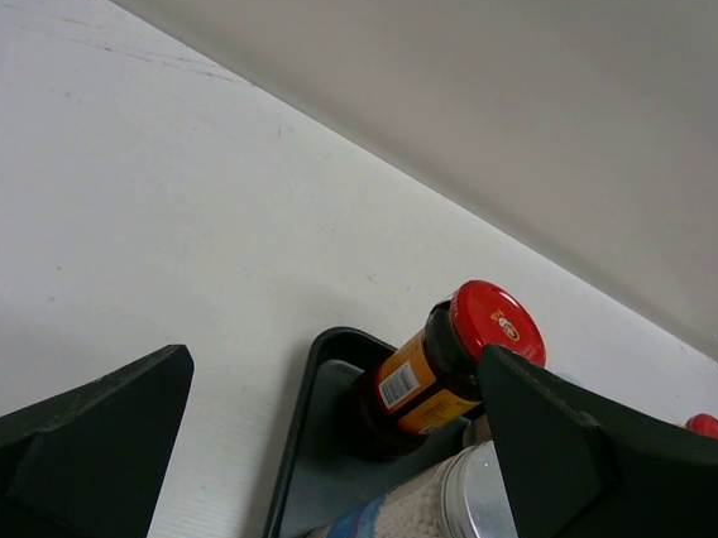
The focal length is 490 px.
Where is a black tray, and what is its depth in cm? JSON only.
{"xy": [322, 483], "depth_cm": 31.9}
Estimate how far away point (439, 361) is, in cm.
28.2
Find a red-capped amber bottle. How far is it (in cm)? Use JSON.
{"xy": [424, 388], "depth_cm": 29.7}
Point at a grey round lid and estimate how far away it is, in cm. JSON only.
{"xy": [479, 522], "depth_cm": 17.7}
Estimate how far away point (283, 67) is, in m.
0.57
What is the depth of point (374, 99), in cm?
58.0
